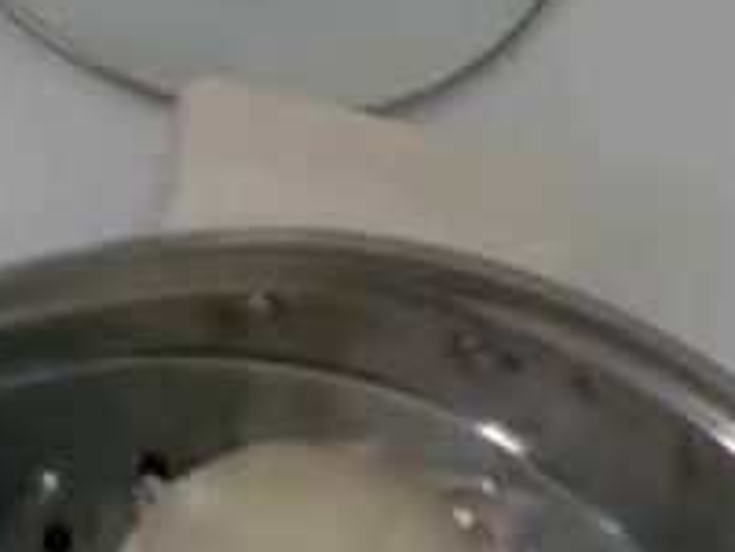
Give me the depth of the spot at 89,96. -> 0.416 m.
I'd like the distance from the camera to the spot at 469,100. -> 0.469 m.
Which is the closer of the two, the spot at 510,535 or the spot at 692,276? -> The spot at 510,535.
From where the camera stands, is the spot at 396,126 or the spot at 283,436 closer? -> The spot at 283,436.
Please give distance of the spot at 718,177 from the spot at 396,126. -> 0.139 m.
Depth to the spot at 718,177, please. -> 0.503 m.
